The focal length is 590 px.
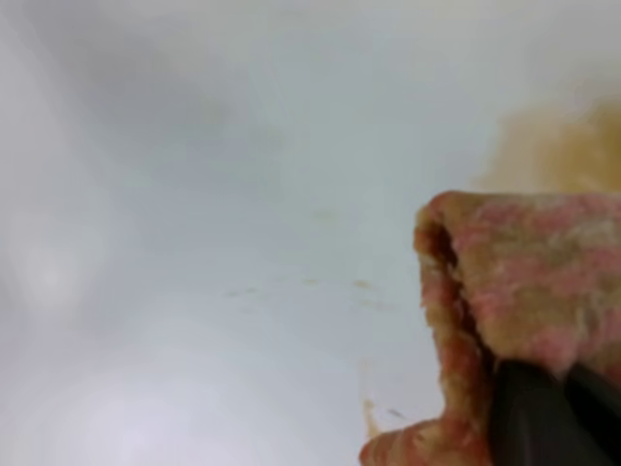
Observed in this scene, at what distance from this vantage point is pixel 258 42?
202 mm

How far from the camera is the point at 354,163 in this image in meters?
0.208

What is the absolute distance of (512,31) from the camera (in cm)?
19.4

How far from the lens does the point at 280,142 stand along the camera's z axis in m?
0.209

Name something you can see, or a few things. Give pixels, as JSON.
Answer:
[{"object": "tan coffee stain", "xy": [563, 146]}, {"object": "rag", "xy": [529, 282]}]

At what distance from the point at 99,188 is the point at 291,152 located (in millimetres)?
71

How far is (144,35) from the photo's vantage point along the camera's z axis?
0.202 m

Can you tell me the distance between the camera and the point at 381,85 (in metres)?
0.204

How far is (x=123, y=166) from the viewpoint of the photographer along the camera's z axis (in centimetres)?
21.2

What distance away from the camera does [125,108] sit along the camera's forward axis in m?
0.207

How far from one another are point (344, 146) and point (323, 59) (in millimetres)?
30

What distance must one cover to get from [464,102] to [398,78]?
0.024 m

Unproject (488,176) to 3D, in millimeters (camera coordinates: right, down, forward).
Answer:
(64, -25, 203)

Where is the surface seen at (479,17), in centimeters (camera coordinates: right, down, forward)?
(5.9, -7.6, 19.5)
